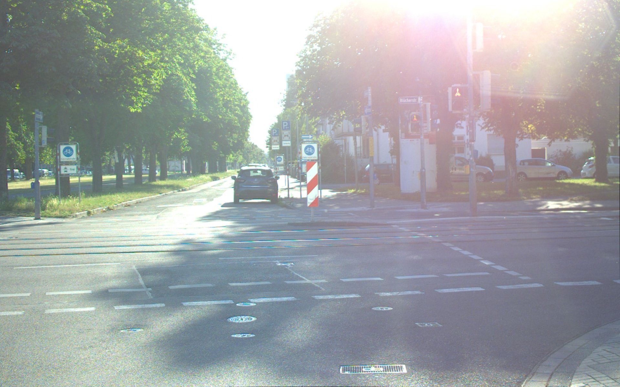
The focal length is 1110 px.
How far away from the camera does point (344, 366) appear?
8311 millimetres

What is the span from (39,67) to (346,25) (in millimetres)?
15572

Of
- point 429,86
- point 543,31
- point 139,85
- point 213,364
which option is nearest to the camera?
point 213,364

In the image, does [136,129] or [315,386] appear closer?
[315,386]

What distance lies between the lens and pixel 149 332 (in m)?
10.1

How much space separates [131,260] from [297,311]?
582cm

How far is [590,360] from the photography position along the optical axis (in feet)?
27.9

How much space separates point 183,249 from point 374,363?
32.7 feet

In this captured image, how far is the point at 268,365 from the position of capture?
8.36 m

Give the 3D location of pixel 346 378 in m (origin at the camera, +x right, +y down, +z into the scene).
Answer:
(0.27, 1.34, 7.90)

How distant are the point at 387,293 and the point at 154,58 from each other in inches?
1686

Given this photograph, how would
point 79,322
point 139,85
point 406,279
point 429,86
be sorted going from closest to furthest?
point 79,322 → point 406,279 → point 429,86 → point 139,85

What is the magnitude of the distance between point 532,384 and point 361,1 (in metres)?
40.2

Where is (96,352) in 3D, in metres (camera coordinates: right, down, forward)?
(-1.74, 1.33, 9.11)

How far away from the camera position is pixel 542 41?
3183cm

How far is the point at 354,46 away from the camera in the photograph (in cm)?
4439

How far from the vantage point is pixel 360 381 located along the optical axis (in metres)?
7.81

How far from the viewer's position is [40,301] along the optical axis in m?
12.2

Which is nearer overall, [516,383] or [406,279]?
[516,383]

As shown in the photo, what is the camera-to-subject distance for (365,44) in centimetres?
4673

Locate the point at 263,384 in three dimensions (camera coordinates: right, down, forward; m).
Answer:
(-0.31, 1.35, 7.71)

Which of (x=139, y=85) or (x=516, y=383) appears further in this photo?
(x=139, y=85)

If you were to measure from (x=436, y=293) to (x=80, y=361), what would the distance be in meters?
4.69
